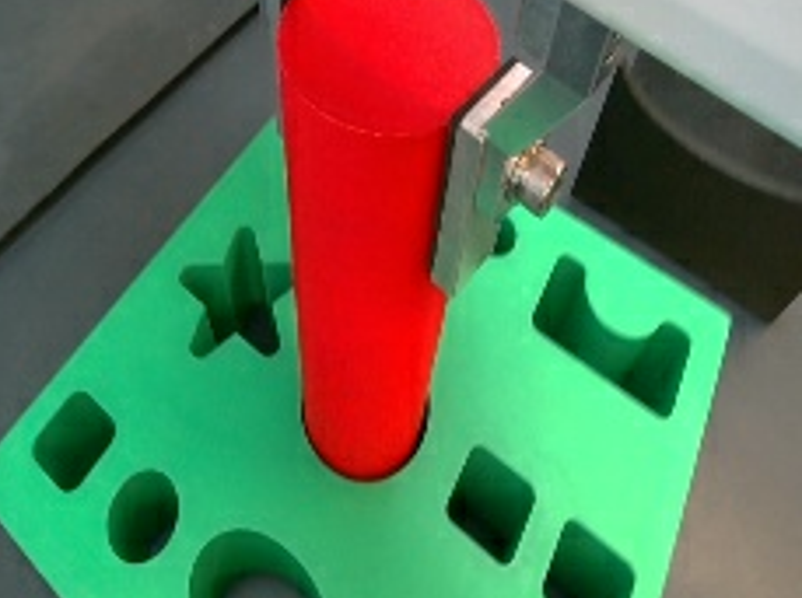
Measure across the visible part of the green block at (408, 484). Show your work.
Real size ≈ 24.5 cm
Edges: (51, 382), (668, 558)
Size in pixels = √((668 − 51)² + (558 − 382)²) = 642 px
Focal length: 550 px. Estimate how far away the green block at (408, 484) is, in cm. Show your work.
Depth = focal length × real size ÷ size in pixels = 550 × 24.5 ÷ 642 = 21.0 cm
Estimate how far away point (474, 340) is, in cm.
23.6
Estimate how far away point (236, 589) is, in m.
0.236
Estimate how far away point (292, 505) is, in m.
0.205
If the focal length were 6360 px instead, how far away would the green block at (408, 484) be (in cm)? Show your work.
Depth = focal length × real size ÷ size in pixels = 6360 × 24.5 ÷ 642 = 242.7 cm
